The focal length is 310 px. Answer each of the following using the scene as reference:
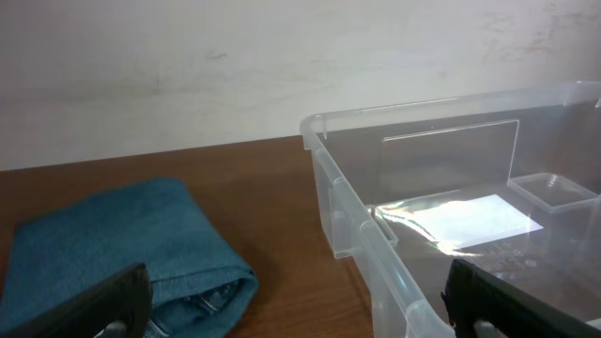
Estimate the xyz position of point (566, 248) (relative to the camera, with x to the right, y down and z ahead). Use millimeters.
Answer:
(285, 84, 325)

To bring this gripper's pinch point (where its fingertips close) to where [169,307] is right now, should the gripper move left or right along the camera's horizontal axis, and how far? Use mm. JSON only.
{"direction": "left", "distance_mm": 107}

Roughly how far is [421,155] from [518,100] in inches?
5.43

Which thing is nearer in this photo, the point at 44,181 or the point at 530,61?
the point at 44,181

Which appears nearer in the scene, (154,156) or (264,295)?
(264,295)

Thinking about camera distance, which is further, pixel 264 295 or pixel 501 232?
pixel 501 232

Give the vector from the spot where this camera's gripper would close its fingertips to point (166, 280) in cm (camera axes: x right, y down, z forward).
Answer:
(-11.0, 5.7, 15.4)

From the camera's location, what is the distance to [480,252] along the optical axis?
32.7cm

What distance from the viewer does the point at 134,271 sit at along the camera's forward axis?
8.7cm

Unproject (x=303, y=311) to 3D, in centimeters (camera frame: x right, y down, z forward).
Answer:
(0.2, 13.1, 28.2)

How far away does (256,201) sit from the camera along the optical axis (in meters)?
0.44

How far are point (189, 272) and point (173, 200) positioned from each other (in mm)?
126

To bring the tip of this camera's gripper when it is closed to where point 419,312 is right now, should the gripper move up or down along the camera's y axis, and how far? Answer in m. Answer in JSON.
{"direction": "down", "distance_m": 0.026}

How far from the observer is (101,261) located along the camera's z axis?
273mm

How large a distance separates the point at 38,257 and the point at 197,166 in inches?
11.07

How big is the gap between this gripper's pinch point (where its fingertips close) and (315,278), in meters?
0.23

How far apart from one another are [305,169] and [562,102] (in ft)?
1.20

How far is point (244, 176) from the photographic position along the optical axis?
1.662ft

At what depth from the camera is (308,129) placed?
321 millimetres

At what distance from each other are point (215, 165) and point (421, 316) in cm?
46.9

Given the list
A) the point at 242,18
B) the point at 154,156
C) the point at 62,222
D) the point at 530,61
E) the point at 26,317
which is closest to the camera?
the point at 26,317

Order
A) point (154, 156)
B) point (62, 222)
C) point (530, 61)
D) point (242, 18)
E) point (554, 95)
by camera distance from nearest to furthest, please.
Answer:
point (62, 222) < point (554, 95) < point (242, 18) < point (154, 156) < point (530, 61)

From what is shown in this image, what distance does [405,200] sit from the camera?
1.341ft

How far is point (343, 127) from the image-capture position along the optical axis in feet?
1.14

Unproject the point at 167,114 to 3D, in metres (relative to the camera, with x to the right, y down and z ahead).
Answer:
(-0.253, -0.105, 0.572)

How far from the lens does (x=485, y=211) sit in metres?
0.38

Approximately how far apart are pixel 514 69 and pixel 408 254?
565mm
